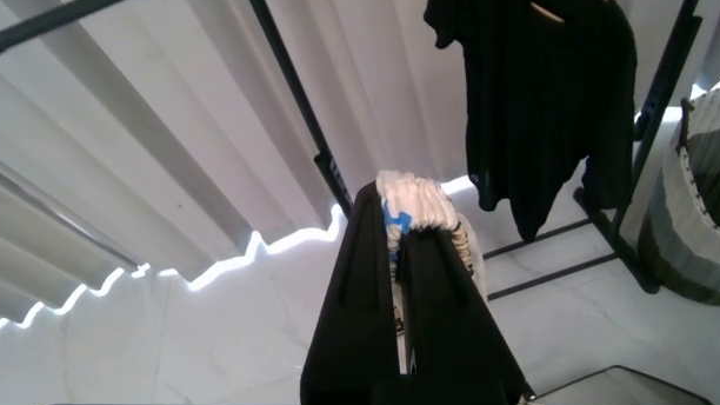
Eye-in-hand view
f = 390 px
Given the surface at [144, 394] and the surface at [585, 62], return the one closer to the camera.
the surface at [585, 62]
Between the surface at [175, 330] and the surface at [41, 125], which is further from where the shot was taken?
the surface at [175, 330]
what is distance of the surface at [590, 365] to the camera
1043 millimeters
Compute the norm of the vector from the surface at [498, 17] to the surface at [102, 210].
1339 millimeters
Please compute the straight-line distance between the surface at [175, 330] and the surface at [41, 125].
826 millimeters
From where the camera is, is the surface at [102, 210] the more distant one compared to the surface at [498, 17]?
yes
